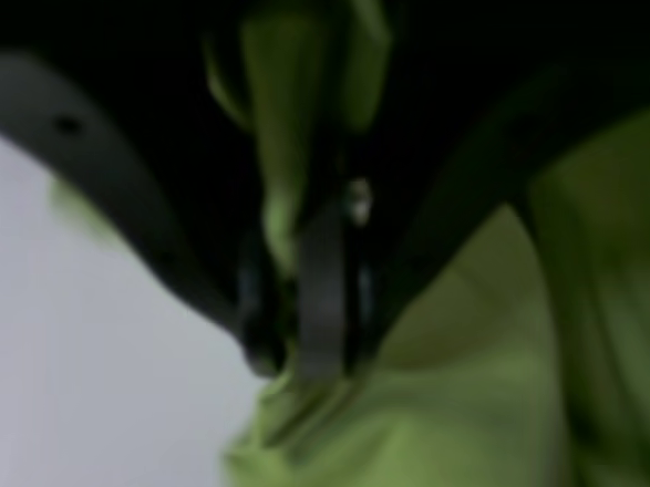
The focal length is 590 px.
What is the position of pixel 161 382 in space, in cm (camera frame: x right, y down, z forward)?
(-5.0, 4.2, 17.3)

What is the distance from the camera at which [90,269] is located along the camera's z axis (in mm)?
172

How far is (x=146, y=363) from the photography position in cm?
17.3

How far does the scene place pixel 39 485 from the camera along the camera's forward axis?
0.526 ft

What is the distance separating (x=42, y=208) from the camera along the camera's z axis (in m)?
0.17

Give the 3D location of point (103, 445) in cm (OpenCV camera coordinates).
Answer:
(-6.5, 5.9, 16.7)

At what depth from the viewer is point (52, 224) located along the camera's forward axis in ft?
0.56

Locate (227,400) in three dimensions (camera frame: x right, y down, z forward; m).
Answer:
(-0.030, 0.048, 0.176)

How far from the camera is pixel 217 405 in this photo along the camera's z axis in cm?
17.6

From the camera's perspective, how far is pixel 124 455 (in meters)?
0.17

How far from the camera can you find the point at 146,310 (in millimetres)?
174

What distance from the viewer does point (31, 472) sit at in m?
0.16
